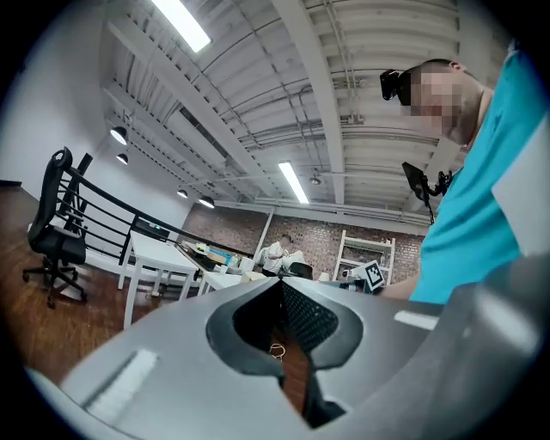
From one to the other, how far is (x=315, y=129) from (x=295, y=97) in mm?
579

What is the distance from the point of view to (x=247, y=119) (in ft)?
6.245

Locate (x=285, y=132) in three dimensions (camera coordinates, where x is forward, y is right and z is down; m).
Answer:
(2.001, 0.104, -1.330)

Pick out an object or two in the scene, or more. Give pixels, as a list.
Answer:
- white table (159, 256)

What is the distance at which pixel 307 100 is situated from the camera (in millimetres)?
1453

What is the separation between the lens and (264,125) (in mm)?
1969

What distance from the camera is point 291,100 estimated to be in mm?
1508

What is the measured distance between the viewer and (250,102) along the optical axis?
1.642m

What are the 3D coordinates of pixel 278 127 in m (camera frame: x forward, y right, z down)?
(1.945, -0.012, -1.395)

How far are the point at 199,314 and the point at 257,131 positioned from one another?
2.542 meters

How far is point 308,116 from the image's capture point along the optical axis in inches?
65.01

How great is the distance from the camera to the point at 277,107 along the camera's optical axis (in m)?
1.648

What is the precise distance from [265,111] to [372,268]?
7.562ft

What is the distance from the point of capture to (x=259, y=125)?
6.455 ft

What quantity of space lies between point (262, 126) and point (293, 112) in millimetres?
607
